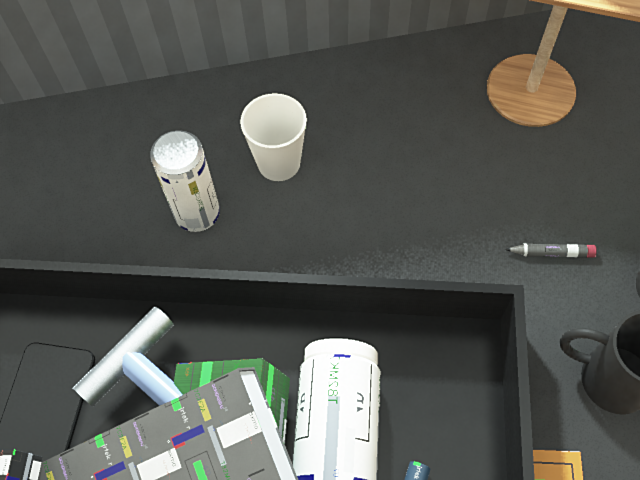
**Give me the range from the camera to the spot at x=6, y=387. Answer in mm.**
approximately 807 mm

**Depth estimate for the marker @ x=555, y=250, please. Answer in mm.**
approximately 853 mm

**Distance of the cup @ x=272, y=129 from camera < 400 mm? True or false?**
false

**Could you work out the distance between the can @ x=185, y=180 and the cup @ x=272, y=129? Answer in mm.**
approximately 164 mm

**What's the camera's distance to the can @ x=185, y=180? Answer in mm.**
approximately 785 mm

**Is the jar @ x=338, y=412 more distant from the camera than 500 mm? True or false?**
true

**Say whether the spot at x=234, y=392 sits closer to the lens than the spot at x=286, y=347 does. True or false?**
true

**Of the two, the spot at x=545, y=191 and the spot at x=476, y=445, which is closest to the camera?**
the spot at x=476, y=445

